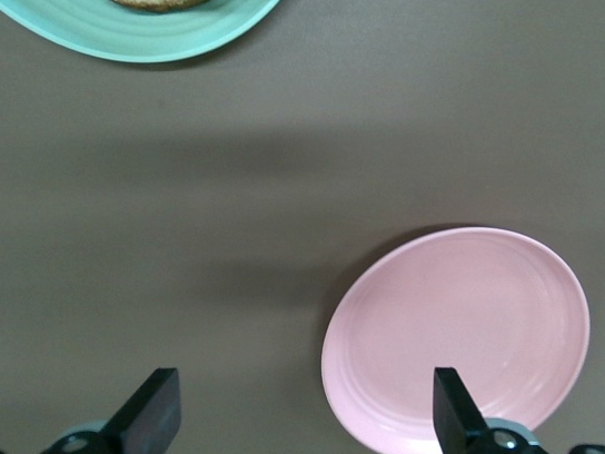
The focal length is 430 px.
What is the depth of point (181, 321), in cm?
30.1
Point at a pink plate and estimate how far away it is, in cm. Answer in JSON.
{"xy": [457, 344], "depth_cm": 33.2}
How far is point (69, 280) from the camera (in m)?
0.283
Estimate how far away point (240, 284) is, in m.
0.298
